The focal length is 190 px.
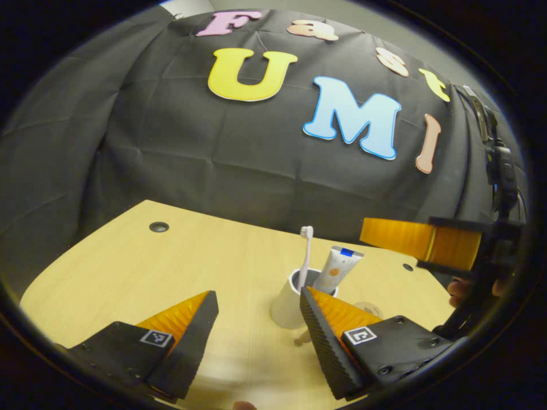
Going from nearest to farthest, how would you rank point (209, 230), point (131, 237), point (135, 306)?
point (135, 306), point (131, 237), point (209, 230)

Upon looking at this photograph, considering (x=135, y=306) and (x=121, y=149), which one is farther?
(x=121, y=149)

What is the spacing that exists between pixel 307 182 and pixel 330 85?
1.684 feet

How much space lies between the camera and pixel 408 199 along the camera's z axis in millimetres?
725

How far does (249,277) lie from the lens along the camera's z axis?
441 millimetres

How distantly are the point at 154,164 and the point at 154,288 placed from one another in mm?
679

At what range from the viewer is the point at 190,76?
549mm

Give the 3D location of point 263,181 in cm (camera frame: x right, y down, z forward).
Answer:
(-4.0, -10.8, 74.7)

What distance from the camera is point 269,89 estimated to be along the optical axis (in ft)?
1.956

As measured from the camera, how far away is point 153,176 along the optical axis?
2.430 ft

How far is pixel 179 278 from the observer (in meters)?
0.361

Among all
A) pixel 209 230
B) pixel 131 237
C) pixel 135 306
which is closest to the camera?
pixel 135 306

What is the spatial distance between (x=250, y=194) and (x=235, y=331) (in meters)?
0.600

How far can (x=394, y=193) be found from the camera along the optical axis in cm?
72.2

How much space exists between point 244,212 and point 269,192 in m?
0.152

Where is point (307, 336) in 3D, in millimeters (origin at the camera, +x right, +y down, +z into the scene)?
(71, 267, 244)

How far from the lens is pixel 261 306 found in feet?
1.147

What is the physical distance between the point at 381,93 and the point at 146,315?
3.883 ft

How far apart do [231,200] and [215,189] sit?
9.3 cm

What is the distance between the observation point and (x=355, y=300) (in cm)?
41.1

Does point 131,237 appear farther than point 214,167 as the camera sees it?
No

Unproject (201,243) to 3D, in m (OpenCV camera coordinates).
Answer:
(-0.225, 0.138, 0.531)

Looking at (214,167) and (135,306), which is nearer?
(135,306)
